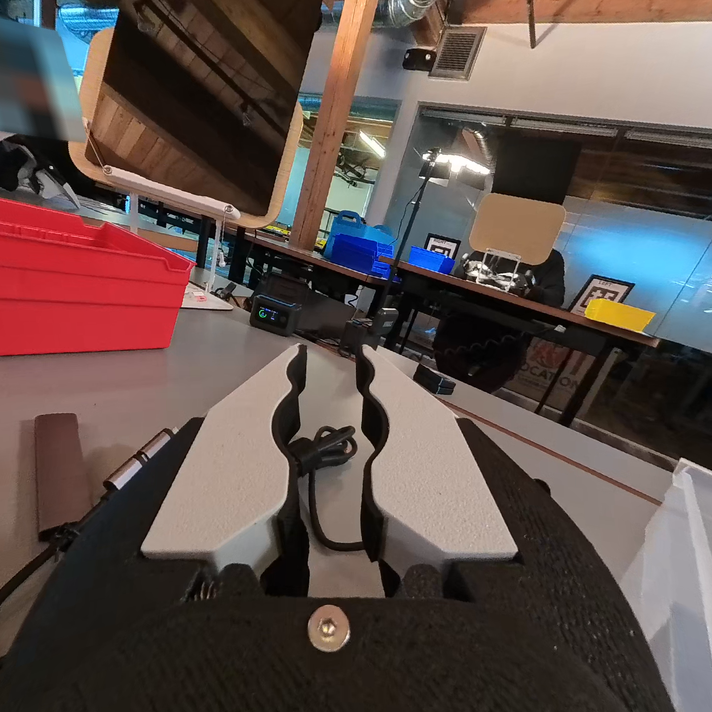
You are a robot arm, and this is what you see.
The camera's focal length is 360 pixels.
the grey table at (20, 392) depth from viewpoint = 0.245 metres.
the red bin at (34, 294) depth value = 0.276 metres.
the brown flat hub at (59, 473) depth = 0.181 metres.
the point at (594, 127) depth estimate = 3.362 metres.
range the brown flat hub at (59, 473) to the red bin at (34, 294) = 0.178 metres.
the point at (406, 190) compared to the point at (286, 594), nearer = The point at (286, 594).
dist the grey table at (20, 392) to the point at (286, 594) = 0.243 metres.
